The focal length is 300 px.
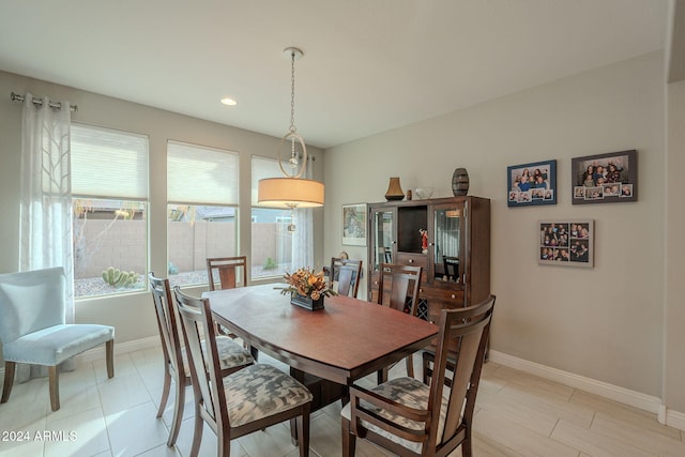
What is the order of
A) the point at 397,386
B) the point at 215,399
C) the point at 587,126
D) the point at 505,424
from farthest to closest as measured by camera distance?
1. the point at 587,126
2. the point at 505,424
3. the point at 397,386
4. the point at 215,399

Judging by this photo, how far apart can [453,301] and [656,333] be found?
58.8 inches

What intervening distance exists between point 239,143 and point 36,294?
8.76 feet

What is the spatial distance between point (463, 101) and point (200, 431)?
363 cm

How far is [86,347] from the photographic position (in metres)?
2.56

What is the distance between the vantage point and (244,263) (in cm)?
346

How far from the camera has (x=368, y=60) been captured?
8.18ft

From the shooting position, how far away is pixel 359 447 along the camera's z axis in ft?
6.35

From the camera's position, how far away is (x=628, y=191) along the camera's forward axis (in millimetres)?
2439

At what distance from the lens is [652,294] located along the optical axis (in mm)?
2359

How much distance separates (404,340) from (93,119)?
3729 millimetres

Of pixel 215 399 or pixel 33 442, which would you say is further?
pixel 33 442

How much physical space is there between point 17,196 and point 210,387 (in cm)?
289

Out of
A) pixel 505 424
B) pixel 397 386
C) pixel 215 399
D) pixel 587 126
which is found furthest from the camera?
pixel 587 126

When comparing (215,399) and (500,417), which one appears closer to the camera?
(215,399)

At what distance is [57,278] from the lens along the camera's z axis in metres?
2.77

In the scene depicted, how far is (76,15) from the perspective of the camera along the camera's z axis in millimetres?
2016

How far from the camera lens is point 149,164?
3512 millimetres

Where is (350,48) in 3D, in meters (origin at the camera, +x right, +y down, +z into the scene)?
(0.06, -1.38, 2.34)

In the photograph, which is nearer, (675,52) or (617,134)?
(675,52)

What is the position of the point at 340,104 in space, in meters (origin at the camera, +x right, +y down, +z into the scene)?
(-0.02, -1.39, 3.39)

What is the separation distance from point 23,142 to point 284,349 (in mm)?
3225

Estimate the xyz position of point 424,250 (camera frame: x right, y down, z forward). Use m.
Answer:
(0.92, 0.25, 3.42)
